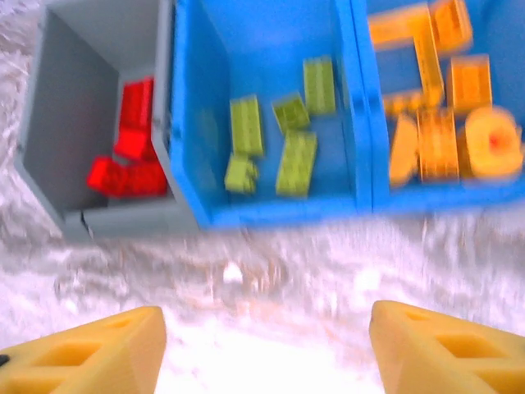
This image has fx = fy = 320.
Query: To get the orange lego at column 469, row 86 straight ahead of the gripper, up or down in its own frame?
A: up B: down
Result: A
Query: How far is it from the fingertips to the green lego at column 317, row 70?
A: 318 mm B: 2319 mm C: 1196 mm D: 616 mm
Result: A
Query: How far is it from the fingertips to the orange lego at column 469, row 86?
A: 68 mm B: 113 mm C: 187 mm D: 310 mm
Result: D
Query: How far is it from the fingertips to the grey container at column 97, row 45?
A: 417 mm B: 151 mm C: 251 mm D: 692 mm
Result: A
